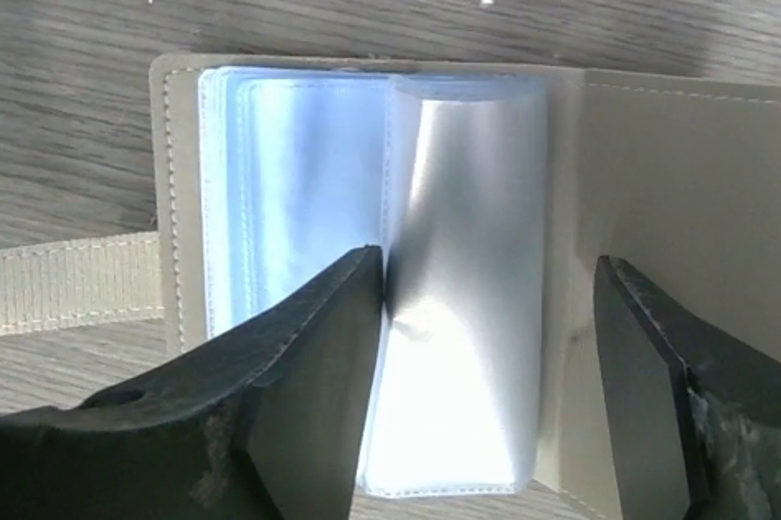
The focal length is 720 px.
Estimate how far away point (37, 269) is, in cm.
15.4
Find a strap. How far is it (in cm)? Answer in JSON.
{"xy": [81, 281], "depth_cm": 16.0}
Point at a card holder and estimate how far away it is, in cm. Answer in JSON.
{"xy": [354, 160], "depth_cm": 15.5}
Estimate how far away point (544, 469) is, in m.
0.167
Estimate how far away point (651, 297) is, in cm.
11.6
